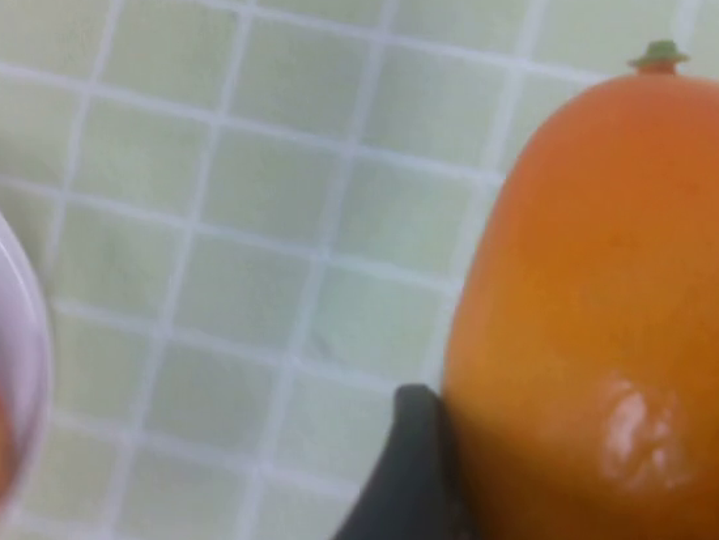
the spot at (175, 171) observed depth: 31.9 centimetres
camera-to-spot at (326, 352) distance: 30.6 centimetres
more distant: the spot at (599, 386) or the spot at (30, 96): the spot at (30, 96)
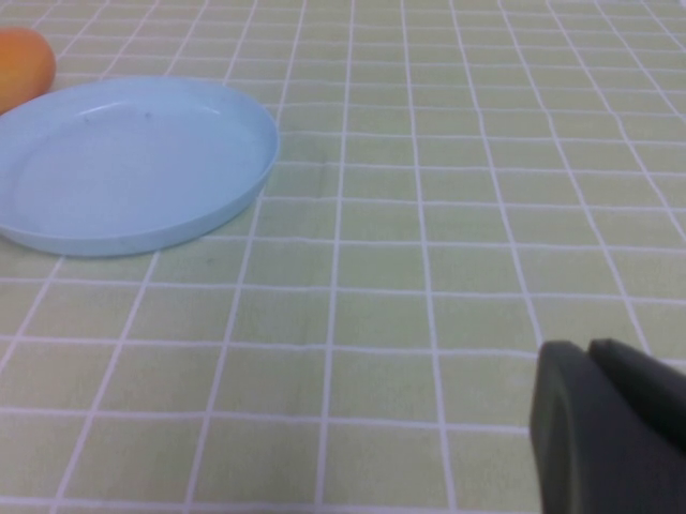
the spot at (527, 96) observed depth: 52.3 centimetres
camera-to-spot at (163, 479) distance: 25.9 centimetres
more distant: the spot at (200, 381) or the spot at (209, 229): the spot at (209, 229)
